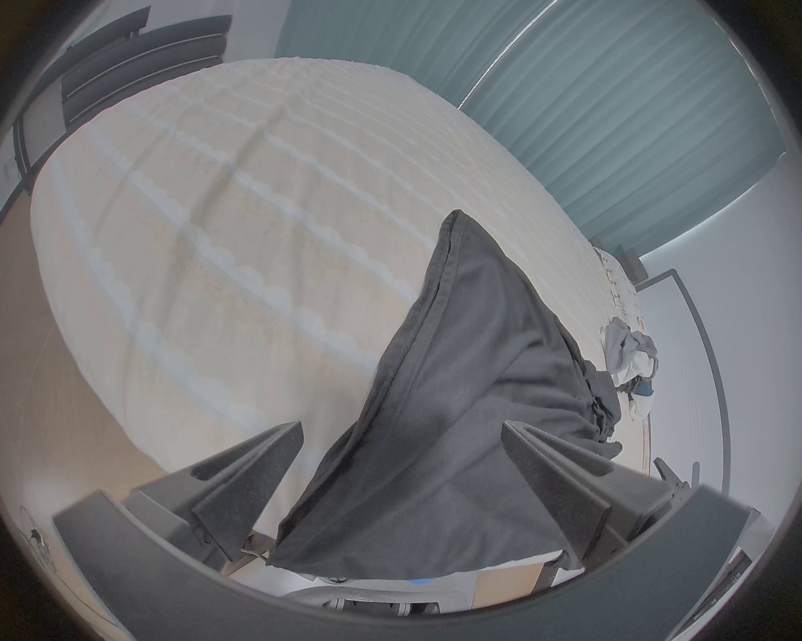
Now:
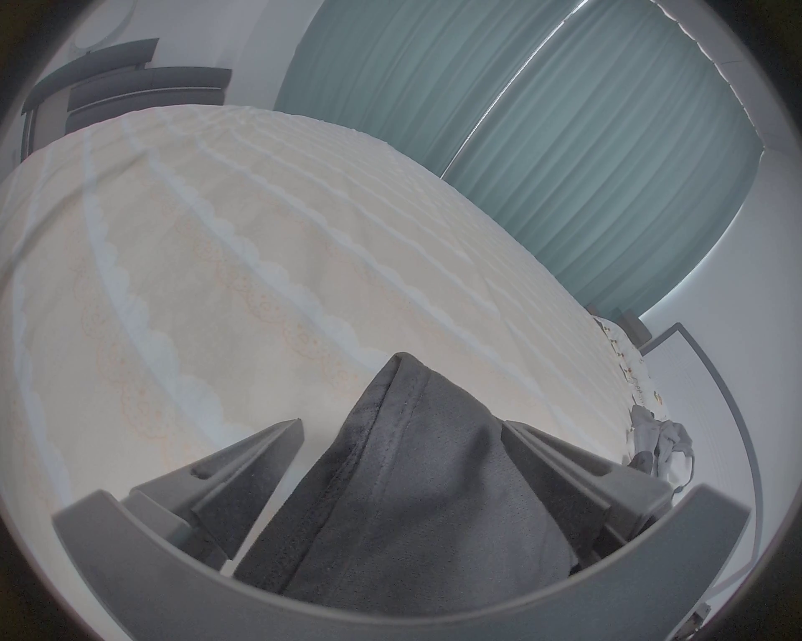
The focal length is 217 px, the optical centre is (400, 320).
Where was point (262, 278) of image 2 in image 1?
[409, 189]
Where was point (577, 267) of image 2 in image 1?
[585, 202]
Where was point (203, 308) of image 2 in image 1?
[396, 198]
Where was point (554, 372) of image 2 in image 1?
[540, 258]
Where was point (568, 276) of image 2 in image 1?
[576, 209]
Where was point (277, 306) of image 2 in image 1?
[420, 201]
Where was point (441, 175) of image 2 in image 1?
[459, 105]
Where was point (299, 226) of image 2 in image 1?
[407, 165]
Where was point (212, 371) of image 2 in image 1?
[411, 219]
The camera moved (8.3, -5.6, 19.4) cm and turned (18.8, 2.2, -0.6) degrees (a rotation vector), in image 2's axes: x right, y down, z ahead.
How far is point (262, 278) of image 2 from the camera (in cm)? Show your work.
In image 1: (409, 189)
Lens distortion: too large to triangulate
Estimated depth ≈ 11.3 cm
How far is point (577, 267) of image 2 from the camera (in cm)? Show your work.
In image 1: (585, 202)
Lens distortion: too large to triangulate
Estimated depth ≈ 115.6 cm
